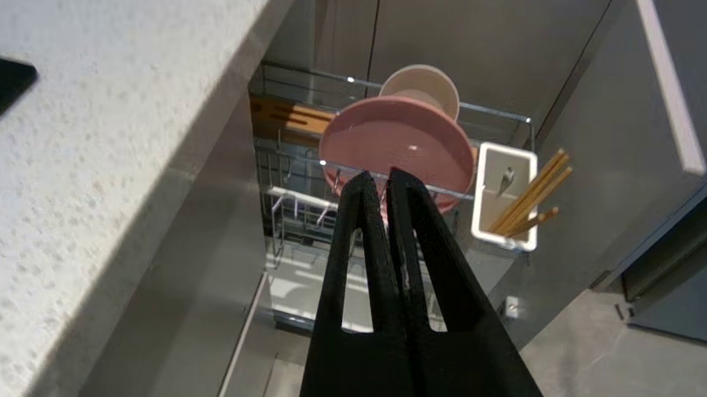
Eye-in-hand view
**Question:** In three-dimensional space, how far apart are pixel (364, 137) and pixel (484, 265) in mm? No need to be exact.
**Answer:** 235 mm.

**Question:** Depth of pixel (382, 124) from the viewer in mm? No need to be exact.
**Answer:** 635 mm.

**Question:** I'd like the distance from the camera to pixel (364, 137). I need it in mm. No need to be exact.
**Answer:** 655 mm.

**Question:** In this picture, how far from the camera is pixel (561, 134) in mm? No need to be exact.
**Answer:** 749 mm.

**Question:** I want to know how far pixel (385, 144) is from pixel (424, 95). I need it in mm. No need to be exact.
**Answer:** 120 mm.

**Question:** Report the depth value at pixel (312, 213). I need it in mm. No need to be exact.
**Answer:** 785 mm.

